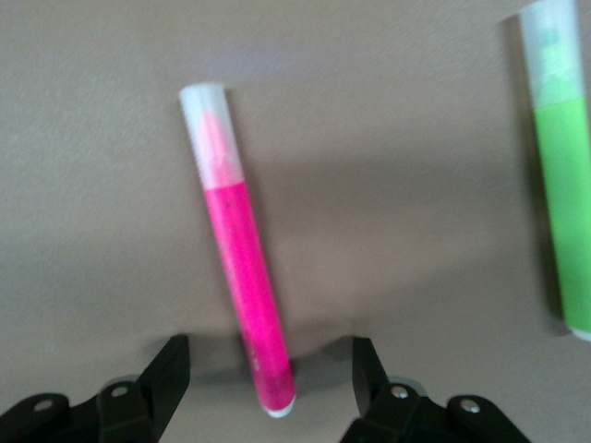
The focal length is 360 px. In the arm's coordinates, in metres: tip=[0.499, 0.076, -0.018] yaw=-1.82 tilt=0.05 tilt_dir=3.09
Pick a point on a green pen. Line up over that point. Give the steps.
Green pen: pixel (548, 20)
Where the gripper would land: (274, 352)
Error right in the image ≈ 0.098 m
Error up in the image ≈ 0.134 m
Image right, in the arm's axes = (cos(yaw), sin(yaw)) = (cos(-1.82), sin(-1.82)) = (-0.247, -0.969)
Image up, in the arm's axes = (-sin(yaw), cos(yaw)) = (0.969, -0.247)
Move = error right * image right + error up * image up = 0.098 * (-0.247, -0.969) + 0.134 * (0.969, -0.247) = (0.106, -0.128) m
Target = tip + move = (0.499, 0.076) + (0.106, -0.128) = (0.605, -0.052) m
Distance to move = sqrt(0.106^2 + (-0.128)^2) = 0.166 m
Lined up already (within 0.02 m)? 0.166 >= 0.02, so no
